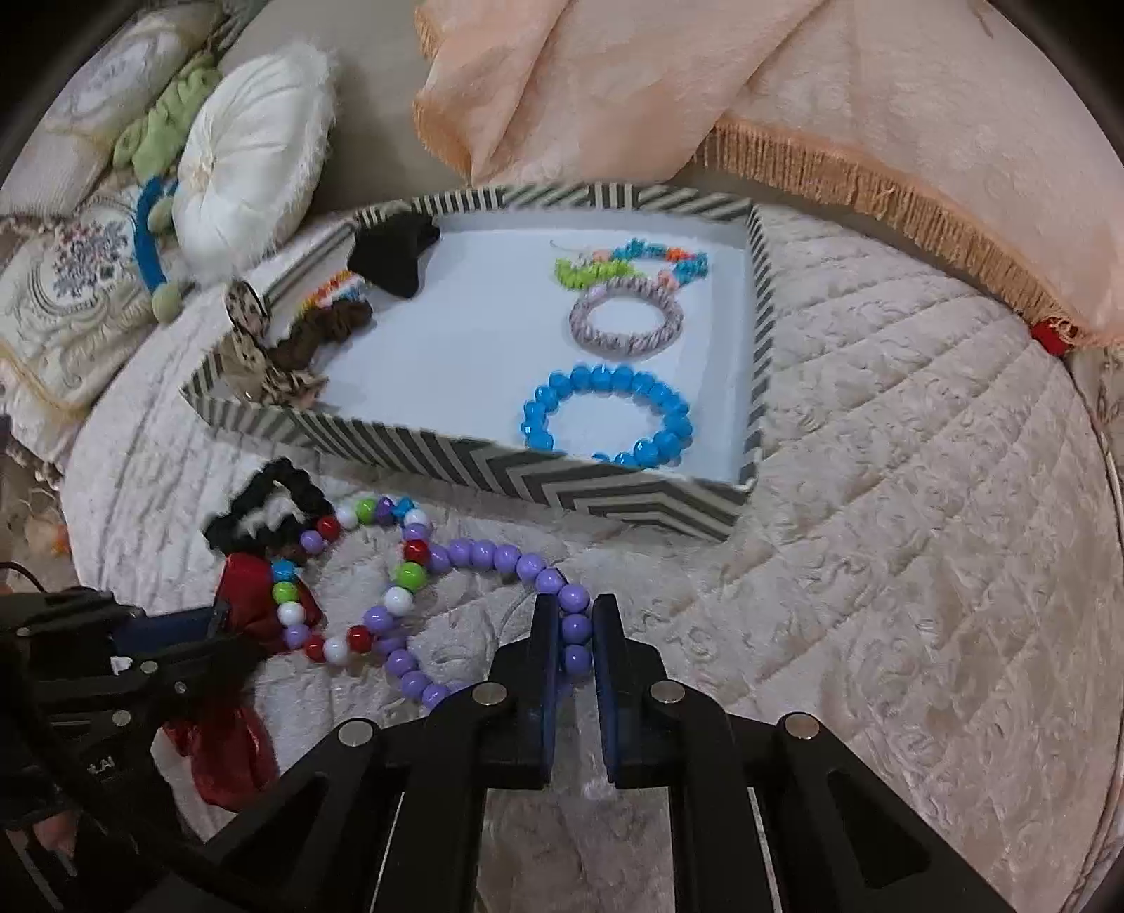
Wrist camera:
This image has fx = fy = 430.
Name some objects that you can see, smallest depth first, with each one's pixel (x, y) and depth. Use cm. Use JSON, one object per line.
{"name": "multicolored bead bracelet", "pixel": [381, 632], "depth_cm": 12.6}
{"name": "multicolored bead bracelet", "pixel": [667, 445], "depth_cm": 15.4}
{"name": "black scrunchie", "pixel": [222, 534], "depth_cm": 16.0}
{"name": "multicolored bead bracelet", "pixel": [610, 344], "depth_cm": 18.9}
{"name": "brown scrunchie", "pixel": [334, 323], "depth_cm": 21.9}
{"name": "multicolored bead bracelet", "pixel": [602, 265], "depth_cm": 22.2}
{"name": "black fabric piece", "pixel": [386, 253], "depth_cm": 22.8}
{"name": "multicolored bead bracelet", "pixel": [346, 283], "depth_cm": 28.2}

